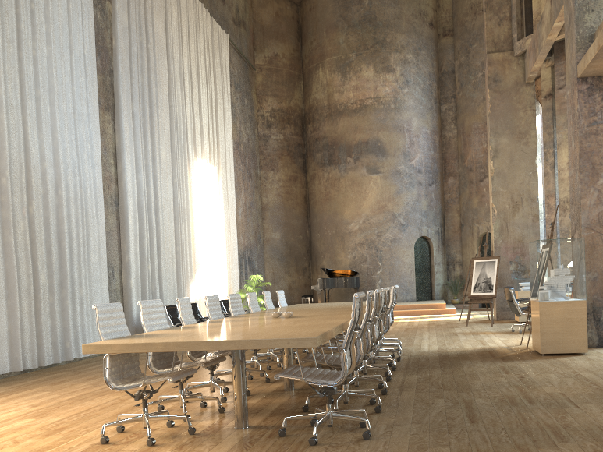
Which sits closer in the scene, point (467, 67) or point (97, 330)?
point (97, 330)

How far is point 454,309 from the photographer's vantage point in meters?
20.7

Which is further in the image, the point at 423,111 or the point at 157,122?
the point at 423,111

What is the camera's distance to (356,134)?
2424 centimetres

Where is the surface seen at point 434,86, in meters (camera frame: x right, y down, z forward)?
(4.77, -4.93, 25.31)

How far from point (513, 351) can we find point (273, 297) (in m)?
15.6

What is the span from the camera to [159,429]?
17.3 feet

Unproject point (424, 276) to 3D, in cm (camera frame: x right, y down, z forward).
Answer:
(438, 179, 2431)

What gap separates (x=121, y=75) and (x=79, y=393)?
7750mm

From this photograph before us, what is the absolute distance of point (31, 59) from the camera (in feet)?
34.4

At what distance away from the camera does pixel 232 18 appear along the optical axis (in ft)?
74.6

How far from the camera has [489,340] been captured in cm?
1161

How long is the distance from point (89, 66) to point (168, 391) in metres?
7.09

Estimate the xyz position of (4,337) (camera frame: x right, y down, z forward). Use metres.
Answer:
(-3.98, 1.48, 9.07)

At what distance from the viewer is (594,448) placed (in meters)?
4.10

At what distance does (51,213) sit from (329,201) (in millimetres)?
14978

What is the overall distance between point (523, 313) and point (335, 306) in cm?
465

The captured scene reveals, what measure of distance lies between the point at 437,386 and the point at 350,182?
58.1 ft

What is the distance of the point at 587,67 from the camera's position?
377 inches

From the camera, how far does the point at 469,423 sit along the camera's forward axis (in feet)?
16.4

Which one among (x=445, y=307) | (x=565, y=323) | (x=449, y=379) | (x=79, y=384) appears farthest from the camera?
(x=445, y=307)

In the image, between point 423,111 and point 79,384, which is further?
point 423,111

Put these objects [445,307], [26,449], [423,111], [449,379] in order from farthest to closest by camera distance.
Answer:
[423,111], [445,307], [449,379], [26,449]
